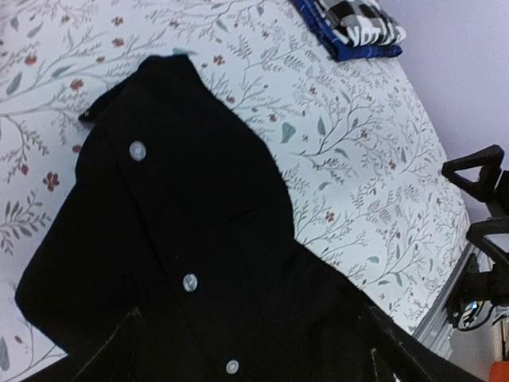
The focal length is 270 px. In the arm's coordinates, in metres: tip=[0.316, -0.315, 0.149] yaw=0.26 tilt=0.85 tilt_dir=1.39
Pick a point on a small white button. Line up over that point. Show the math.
Small white button: at (232, 366)
Spot straight below the gripper: (195, 300)
Offset right in the picture ~ 0.033 m
Offset up in the picture ~ -0.058 m
Picture right, in the arm's axes = (cos(yaw), sin(yaw)) = (cos(0.26), sin(0.26)) = (0.966, 0.257)
Picture up, in the arm's axes = (-sin(yaw), cos(yaw)) = (-0.257, 0.966)
Move = offset right * picture right + offset up * picture up = 0.033 * (0.966, 0.257) + (-0.058) * (-0.257, 0.966) = (0.047, -0.048) m
Goal = tip + move = (0.316, -0.315) + (0.047, -0.048) = (0.363, -0.363) m
Length of the move = sqrt(0.047**2 + (-0.048)**2) = 0.067 m
Already lined up (within 0.02 m)? 0.067 >= 0.02, so no
